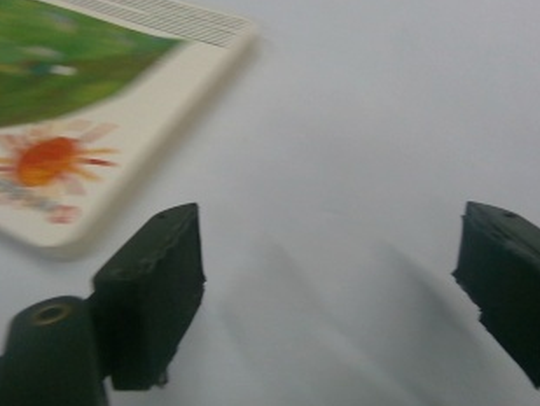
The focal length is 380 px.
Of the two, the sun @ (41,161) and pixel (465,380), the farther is the sun @ (41,161).
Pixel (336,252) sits 12 cm from the camera.
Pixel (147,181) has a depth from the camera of 14 cm.
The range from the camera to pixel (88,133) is 15 cm.
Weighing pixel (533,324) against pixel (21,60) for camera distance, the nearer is pixel (533,324).
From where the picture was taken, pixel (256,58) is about 18 cm away.
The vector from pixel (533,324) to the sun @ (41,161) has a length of 16 cm.
